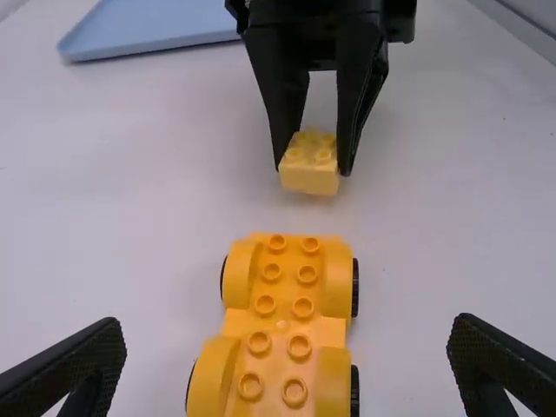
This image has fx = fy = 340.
What's the camera depth reading for pixel (397, 304)? Tell me briefly. Answer: About 163 millimetres from the camera.
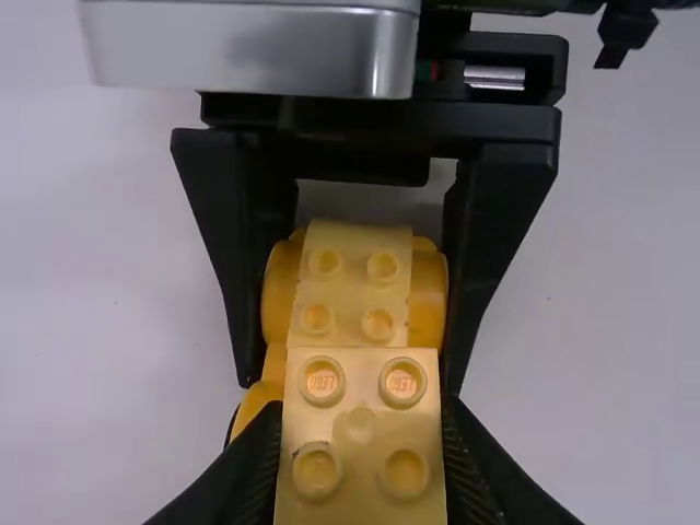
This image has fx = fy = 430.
What's the camera depth reading for pixel (94, 127)? Tell me briefly. Answer: About 202 millimetres from the camera.
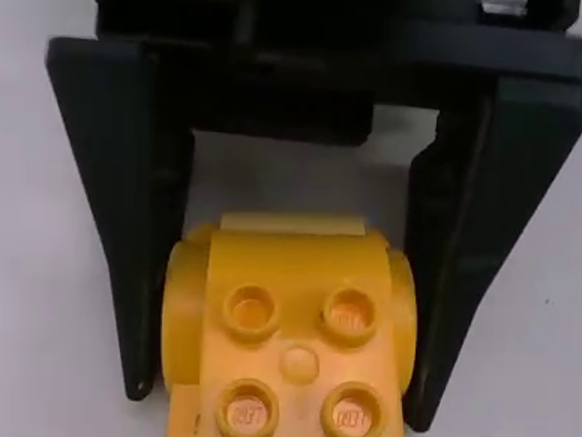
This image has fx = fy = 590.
What's the camera depth reading for pixel (74, 289)? Tell me briefly. Answer: About 159 millimetres from the camera.
